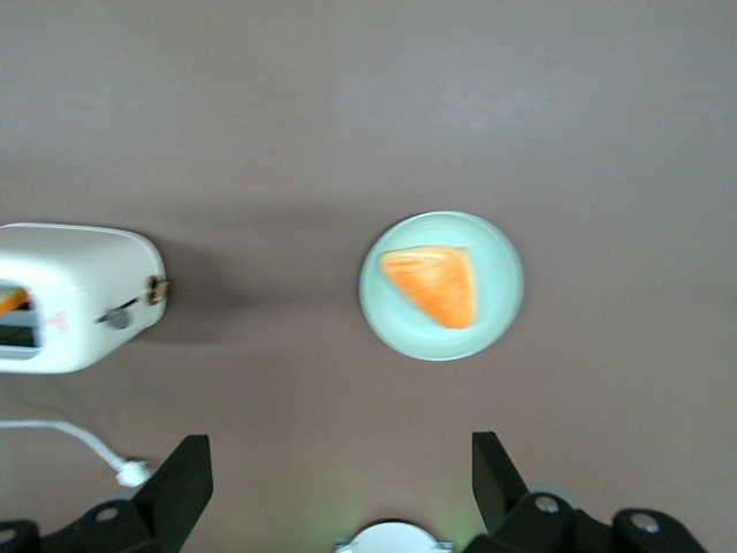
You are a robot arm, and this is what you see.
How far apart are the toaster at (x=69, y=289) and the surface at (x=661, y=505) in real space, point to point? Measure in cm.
approx. 85.3 cm
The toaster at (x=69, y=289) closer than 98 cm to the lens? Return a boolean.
true
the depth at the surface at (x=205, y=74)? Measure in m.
approx. 0.529 m
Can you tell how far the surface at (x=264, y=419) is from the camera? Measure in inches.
approx. 25.9 in
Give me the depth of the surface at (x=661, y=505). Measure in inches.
approx. 26.6 in
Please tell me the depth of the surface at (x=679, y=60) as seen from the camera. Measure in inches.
approx. 20.0 in
